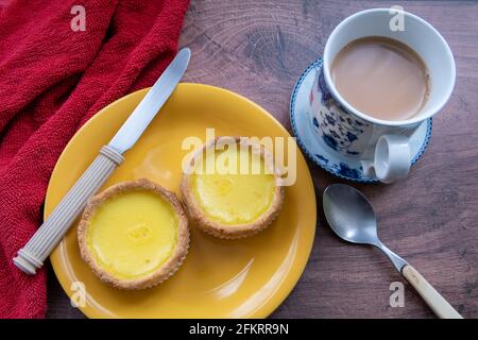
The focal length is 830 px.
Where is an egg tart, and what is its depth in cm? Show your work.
Position in the image: (134, 235)
Endpoints: (81, 254), (186, 216)
Span in pixels = sqrt((186 - 81)^2 + (254 - 216)^2) = 112 px
Physical span ≈ 7.9 cm
Distance from the camera = focal length * physical span / span in pixels = 830 * 7.9 / 112 = 58.5 cm
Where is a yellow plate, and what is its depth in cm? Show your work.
Position in the image: (208, 256)
Endpoints: (89, 120), (280, 301)
Span in pixels = sqrt((280 - 89)^2 + (301 - 120)^2) = 263 px
Physical span ≈ 19.0 cm
Distance from the camera = focal length * physical span / span in pixels = 830 * 19.0 / 263 = 60.0 cm
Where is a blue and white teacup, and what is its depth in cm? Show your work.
Position in the image: (364, 128)
Endpoints: (356, 157), (409, 13)
Span in pixels = sqrt((409 - 356)^2 + (157 - 13)^2) = 153 px
Physical span ≈ 10.5 cm
Distance from the camera = focal length * physical span / span in pixels = 830 * 10.5 / 153 = 57.0 cm
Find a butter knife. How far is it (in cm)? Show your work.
Position in the image: (100, 169)
Endpoints: (21, 269), (189, 50)
Span in pixels = sqrt((189 - 21)^2 + (269 - 50)^2) = 276 px
Physical span ≈ 19.7 cm
Distance from the camera = focal length * physical span / span in pixels = 830 * 19.7 / 276 = 59.2 cm
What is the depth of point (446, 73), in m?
0.558
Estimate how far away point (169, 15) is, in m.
0.632
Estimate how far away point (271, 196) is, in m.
0.598
